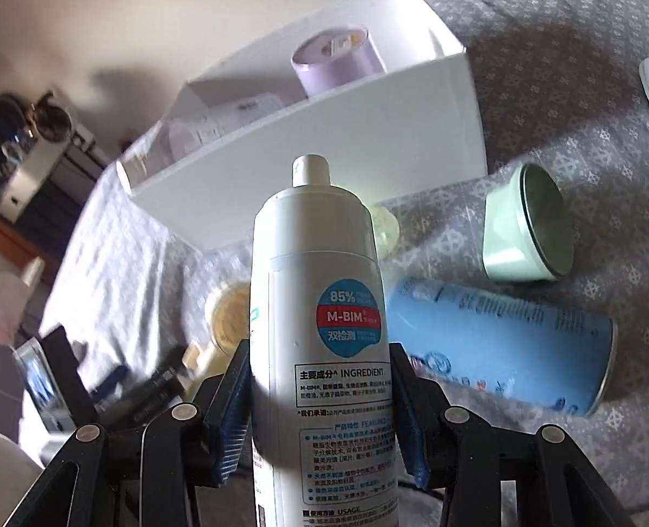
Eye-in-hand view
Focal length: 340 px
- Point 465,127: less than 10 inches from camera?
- yes
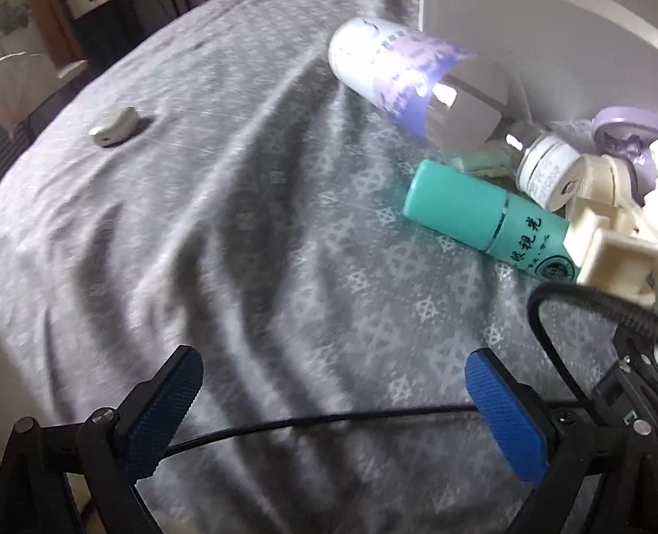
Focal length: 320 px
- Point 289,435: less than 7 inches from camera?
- yes
